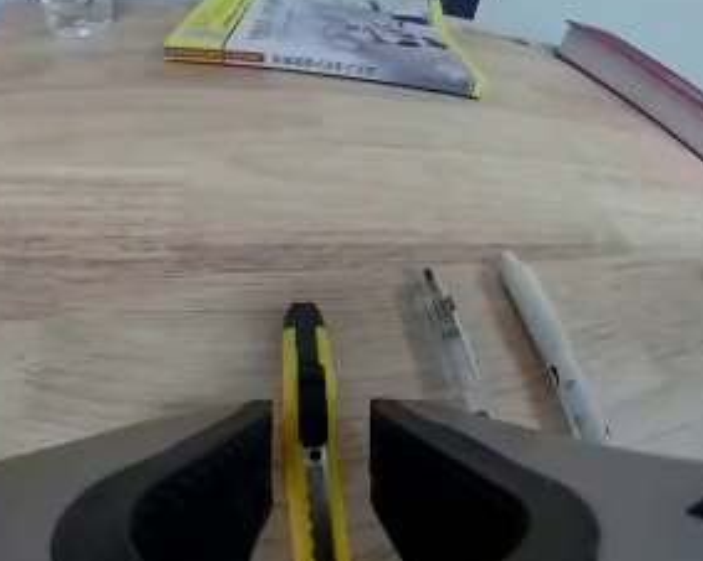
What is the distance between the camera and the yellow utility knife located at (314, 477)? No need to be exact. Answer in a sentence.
The depth of the yellow utility knife located at (314, 477) is 11 centimeters.
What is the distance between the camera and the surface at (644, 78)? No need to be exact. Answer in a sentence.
The depth of the surface at (644, 78) is 36 centimeters.
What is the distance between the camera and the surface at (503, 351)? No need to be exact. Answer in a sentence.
The depth of the surface at (503, 351) is 15 centimeters.
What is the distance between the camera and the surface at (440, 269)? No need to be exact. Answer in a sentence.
The depth of the surface at (440, 269) is 17 centimeters.
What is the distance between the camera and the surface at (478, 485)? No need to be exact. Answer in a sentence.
The depth of the surface at (478, 485) is 7 centimeters.
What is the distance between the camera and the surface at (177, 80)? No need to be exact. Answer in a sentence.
The depth of the surface at (177, 80) is 22 centimeters.
